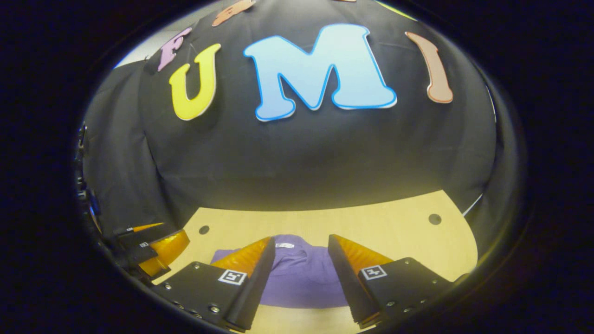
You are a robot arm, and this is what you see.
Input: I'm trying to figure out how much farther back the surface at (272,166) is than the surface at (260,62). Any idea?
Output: 170 millimeters.
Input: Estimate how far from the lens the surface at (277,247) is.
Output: 381 millimeters.
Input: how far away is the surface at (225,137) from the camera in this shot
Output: 424 millimeters.
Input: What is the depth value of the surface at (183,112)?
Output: 390 millimeters.
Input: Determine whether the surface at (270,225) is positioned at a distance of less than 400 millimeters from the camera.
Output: No.
